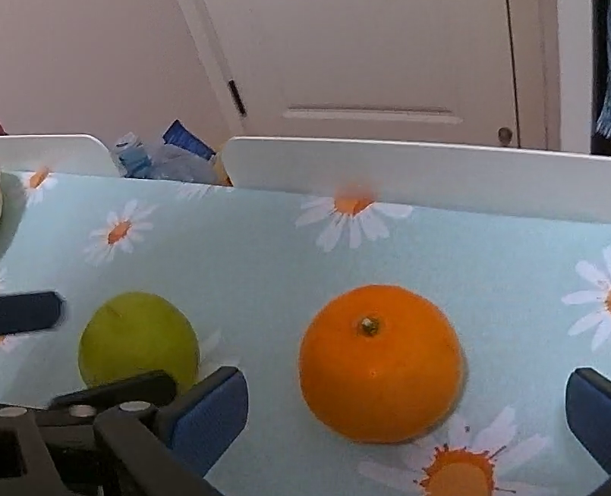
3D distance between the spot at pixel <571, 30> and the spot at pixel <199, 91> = 136.1 cm
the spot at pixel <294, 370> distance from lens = 23.6 cm
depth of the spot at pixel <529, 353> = 20.5 cm
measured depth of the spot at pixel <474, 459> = 18.4 cm
